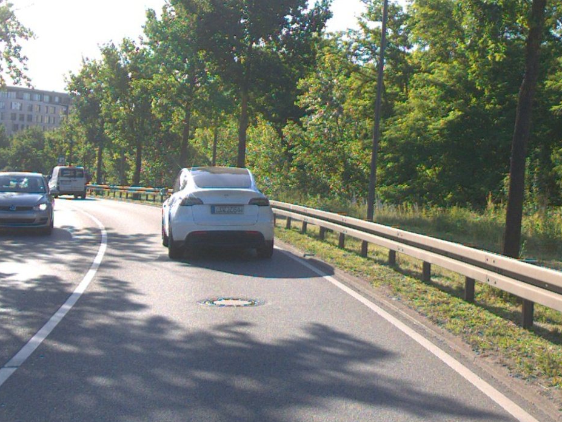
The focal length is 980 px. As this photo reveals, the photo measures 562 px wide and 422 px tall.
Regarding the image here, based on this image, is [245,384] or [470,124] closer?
[245,384]

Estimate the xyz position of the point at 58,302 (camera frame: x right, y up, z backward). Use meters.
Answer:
(-2.66, -1.03, -11.78)

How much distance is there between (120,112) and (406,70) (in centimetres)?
1725

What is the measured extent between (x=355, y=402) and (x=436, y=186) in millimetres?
35543

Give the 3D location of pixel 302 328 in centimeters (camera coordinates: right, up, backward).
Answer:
(22, -113, -996)

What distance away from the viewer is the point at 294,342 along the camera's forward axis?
354 inches

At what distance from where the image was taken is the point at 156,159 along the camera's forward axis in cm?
7771

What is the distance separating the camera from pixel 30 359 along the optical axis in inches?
323

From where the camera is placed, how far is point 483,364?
26.4 ft

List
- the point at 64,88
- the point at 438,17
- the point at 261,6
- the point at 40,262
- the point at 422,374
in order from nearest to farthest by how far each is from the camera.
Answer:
the point at 422,374, the point at 40,262, the point at 261,6, the point at 438,17, the point at 64,88

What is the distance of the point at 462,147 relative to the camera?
41.8 meters

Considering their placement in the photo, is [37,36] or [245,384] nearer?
[245,384]

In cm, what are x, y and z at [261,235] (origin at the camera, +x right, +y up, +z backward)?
(-33, -40, -1685)

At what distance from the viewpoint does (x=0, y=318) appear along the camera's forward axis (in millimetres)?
10515

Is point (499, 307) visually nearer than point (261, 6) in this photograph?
Yes

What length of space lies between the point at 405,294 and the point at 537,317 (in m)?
2.11

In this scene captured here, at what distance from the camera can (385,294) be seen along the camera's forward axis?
40.5ft

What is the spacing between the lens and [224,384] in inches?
282

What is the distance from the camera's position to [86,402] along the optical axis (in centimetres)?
673

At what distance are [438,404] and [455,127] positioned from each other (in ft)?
116

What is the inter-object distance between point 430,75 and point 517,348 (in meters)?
35.9

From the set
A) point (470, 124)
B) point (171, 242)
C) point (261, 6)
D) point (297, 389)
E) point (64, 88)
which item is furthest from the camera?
point (64, 88)

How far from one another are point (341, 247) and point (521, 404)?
1268cm
